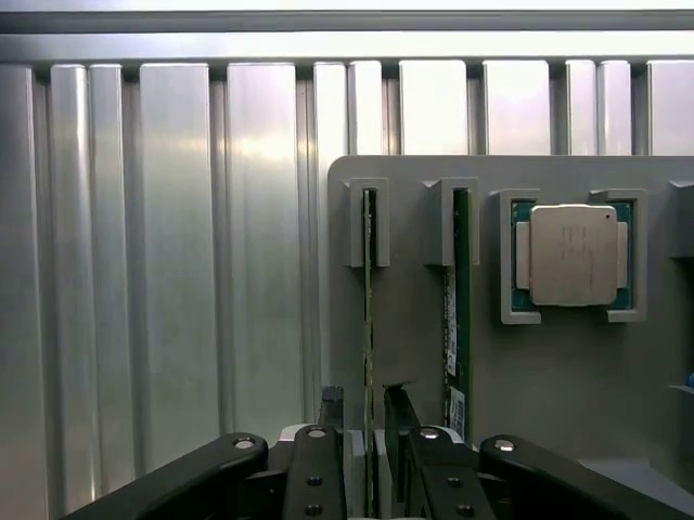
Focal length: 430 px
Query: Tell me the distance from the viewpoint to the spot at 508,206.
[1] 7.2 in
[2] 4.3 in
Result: 1
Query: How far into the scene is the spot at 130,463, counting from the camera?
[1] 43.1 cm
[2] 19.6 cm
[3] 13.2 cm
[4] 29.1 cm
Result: 2
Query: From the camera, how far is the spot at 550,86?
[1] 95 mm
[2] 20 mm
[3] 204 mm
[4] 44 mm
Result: 3
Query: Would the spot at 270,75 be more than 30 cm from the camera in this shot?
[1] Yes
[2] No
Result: 2
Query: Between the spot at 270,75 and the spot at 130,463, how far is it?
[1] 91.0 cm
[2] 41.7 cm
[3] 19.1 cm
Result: 3
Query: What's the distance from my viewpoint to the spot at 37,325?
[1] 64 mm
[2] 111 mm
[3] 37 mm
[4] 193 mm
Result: 4
